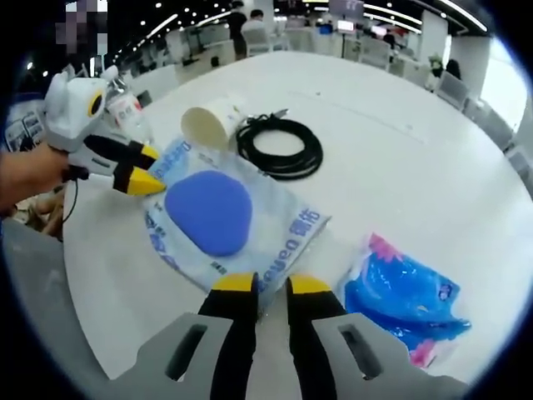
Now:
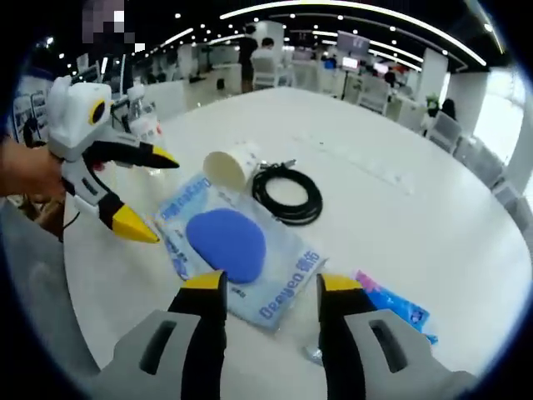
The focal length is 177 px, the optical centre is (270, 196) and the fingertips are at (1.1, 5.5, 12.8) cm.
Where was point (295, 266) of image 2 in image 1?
[288, 230]
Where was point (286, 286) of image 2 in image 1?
[278, 257]
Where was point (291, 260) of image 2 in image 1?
[284, 223]
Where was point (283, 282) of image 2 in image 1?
[273, 252]
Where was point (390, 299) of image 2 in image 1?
[414, 270]
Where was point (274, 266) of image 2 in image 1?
[262, 232]
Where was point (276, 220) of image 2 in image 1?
[263, 175]
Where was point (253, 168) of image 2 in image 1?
[237, 123]
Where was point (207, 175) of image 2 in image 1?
[186, 136]
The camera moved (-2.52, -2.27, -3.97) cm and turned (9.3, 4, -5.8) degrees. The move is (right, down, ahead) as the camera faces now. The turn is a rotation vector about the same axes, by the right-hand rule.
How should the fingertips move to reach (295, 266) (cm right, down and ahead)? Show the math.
Same point in image 1: (288, 230)
Lens distortion: small
Without the rotation = (288, 230) rotated by (-9.3, -4, 5.8) degrees = (271, 262)
Parallax in x = 271 − 295 = -24 px
Pixels from centre = 271 − 270 = 1 px
Depth = (focal length × move right − pixels from centre × move ahead) / parallax = (177 × (-2.52) − 1 × (-3.97)) / (-24) = (-446.04 − (-3.97)) / (-24) = -442.07 / (-24) = 18.4 cm
Right of the camera ≈ 2.8 cm
Down from the camera ≈ 7.7 cm
From the fingertips = (right, down, depth) − fingertips = (2.8, 7.7, 18.4) − (1.1, 5.5, 12.8) = (1.7, 2.2, 5.6) cm
Between the fingers? no
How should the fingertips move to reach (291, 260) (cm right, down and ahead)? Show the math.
Same point in image 1: (284, 223)
Lens distortion: too large to triangulate
Estimated depth ≈ 18.0 cm
Right of the camera ≈ 2.3 cm
Down from the camera ≈ 6.8 cm
From the fingertips = (right, down, depth) − fingertips = (2.3, 6.8, 18.0) − (1.1, 5.5, 12.8) = (1.2, 1.3, 5.2) cm
Between the fingers? no
